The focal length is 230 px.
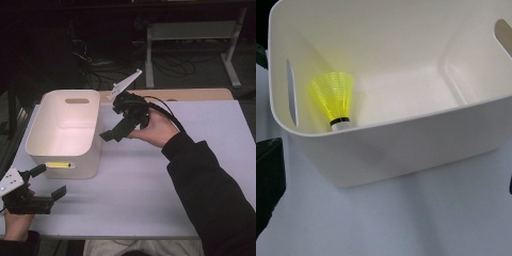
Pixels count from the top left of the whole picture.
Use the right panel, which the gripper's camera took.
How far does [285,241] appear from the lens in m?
0.250

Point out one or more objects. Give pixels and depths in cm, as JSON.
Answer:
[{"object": "white bin", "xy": [425, 144], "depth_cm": 20.7}]

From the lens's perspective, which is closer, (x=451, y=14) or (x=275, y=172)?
(x=275, y=172)

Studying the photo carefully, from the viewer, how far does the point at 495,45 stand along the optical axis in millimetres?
297

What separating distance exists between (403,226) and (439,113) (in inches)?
6.19

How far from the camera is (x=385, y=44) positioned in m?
0.335

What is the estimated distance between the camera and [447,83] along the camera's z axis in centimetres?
36.6

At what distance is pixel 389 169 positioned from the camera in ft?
0.805

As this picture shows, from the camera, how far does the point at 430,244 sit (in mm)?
252

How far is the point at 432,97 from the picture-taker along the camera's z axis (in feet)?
1.158

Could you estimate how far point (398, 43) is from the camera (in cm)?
34.0

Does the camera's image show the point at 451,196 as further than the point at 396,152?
Yes

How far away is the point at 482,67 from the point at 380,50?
5.79 inches

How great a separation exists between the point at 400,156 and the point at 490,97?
7.26 inches

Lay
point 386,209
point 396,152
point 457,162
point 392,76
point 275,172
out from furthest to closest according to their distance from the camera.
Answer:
1. point 392,76
2. point 457,162
3. point 386,209
4. point 396,152
5. point 275,172

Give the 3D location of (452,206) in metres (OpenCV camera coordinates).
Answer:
(0.080, 0.092, 0.274)

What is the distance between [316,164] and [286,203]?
0.343 feet

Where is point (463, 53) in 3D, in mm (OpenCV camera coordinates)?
(119, -112, 355)
